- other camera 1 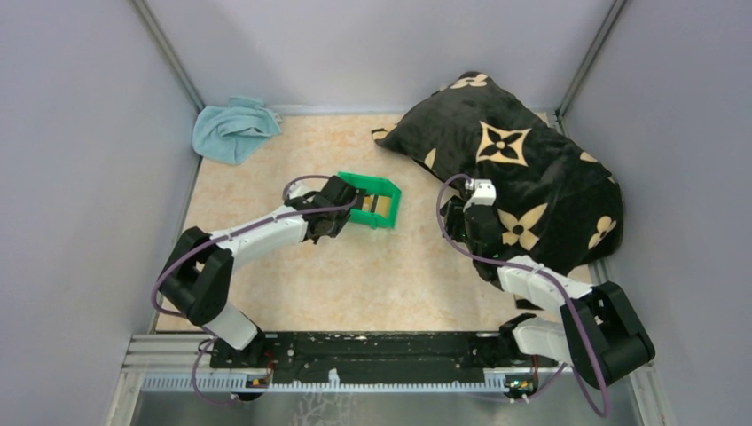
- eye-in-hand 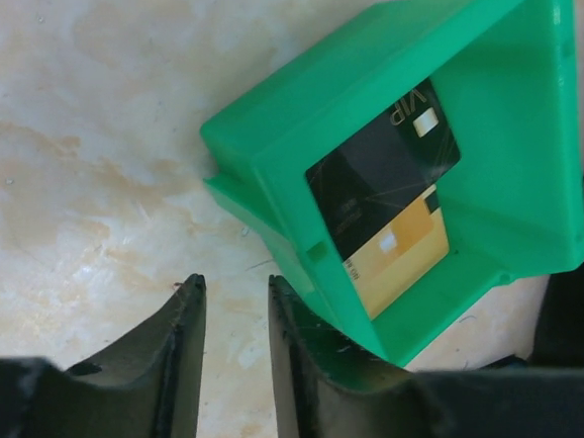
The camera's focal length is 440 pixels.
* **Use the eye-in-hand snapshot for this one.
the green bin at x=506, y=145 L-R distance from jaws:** Right 4.5 inches.
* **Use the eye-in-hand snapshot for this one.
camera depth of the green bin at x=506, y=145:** 7.2 inches.
